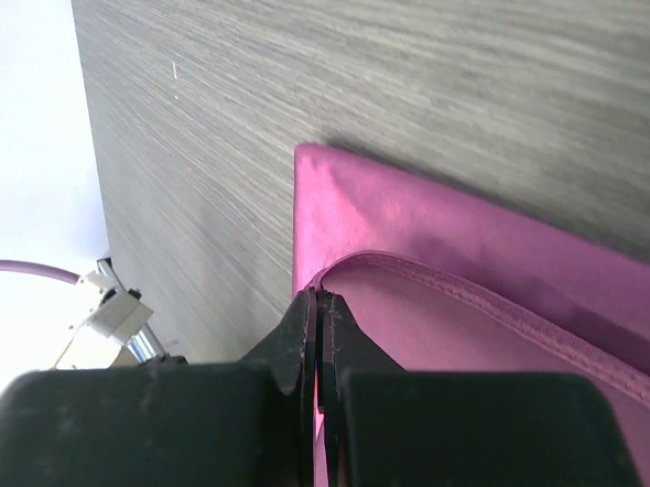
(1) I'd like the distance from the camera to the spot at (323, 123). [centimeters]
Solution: 19.0 centimeters
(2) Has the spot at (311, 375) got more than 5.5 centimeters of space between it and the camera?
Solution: Yep
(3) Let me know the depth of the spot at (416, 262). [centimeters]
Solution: 15.0 centimeters
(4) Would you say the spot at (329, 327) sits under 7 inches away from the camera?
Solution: Yep
